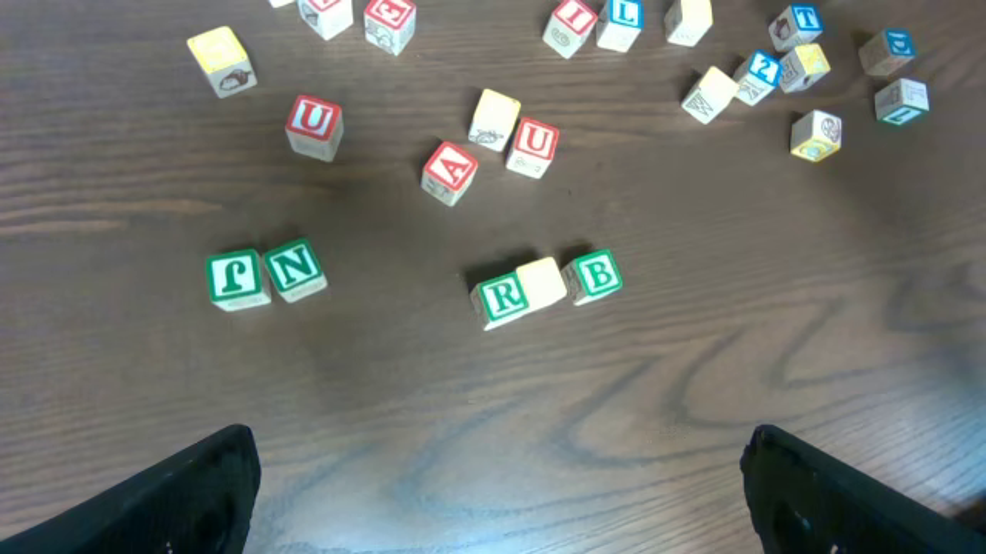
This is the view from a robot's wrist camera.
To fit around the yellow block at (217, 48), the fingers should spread 3.0 cm.
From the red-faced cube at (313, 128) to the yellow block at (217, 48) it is 8.7 cm.
